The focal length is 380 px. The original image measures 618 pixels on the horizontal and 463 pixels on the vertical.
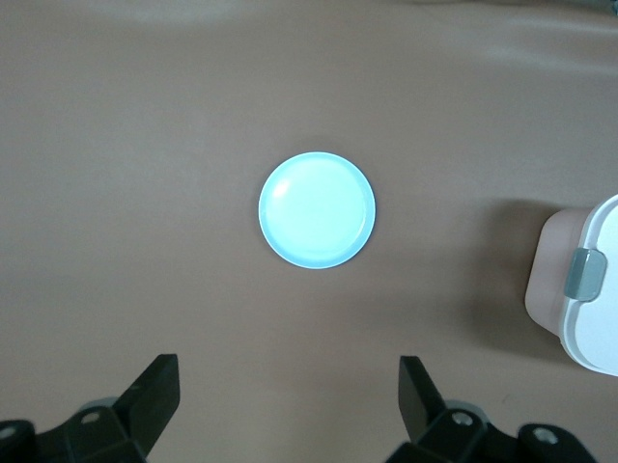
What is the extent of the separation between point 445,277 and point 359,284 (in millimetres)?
143

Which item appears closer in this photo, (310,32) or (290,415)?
(310,32)

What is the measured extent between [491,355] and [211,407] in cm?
48.6

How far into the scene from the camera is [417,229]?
0.616 metres

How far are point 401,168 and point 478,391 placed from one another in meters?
0.401

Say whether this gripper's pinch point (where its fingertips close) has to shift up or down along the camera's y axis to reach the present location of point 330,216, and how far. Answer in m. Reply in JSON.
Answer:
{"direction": "up", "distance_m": 0.093}

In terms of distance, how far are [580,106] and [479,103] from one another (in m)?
0.164

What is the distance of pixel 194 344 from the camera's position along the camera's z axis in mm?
633

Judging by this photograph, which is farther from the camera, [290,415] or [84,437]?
[290,415]

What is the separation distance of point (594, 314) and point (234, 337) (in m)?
0.518

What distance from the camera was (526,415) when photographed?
637mm

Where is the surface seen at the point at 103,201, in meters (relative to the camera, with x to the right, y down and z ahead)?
(-0.345, -0.057, 0.616)

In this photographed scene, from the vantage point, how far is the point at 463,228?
2.017 ft

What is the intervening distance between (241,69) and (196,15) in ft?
0.366

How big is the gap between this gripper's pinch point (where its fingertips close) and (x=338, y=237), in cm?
45.3

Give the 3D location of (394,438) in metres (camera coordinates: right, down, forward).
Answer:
(0.142, 0.351, 0.642)

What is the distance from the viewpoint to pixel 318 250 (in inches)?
24.14

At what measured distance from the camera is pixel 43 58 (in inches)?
23.63

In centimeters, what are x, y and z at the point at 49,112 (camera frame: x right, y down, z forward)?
(-42.9, -20.2, 60.6)

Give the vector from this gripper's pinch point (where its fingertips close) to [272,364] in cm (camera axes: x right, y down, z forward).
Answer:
(-5.6, 15.6, 46.9)

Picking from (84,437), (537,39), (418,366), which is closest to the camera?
(84,437)

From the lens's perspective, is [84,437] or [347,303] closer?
[84,437]

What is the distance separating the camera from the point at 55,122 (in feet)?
1.993

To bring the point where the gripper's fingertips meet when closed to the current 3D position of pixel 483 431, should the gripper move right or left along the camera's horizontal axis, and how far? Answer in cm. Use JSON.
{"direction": "right", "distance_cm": 5.7}

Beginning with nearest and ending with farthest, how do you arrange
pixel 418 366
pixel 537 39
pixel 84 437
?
pixel 84 437 → pixel 418 366 → pixel 537 39

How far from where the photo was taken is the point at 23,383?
0.640 meters

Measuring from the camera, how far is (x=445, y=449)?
0.090m
